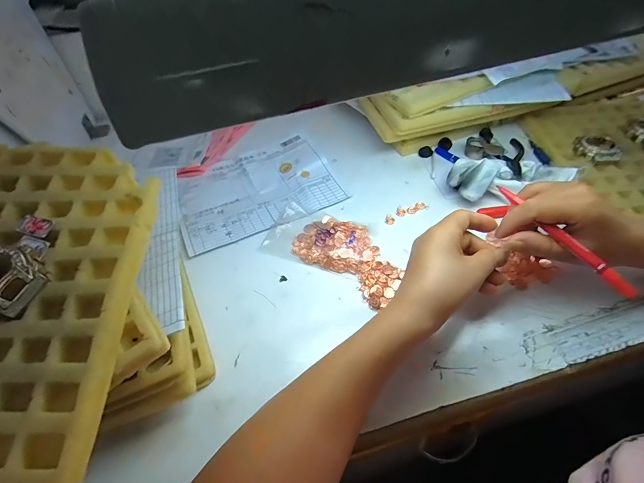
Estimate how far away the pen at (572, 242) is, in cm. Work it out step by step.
Edges: (501, 186), (635, 296)
True size parallel to the image plane ≈ 14.9 cm
Size in pixels = √((635 − 501)² + (296 − 186)²) = 173 px
Focal length ≈ 350 px
Depth = focal length × true size / size in pixels = 350 × 14.9 / 173 = 30.1 cm
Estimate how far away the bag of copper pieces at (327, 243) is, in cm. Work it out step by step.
Edges: (269, 231), (395, 270)
True size parallel to the image plane ≈ 14.9 cm
Size in pixels = √((395 − 269)² + (270 − 231)²) = 132 px
Depth = focal length × true size / size in pixels = 350 × 14.9 / 132 = 39.5 cm
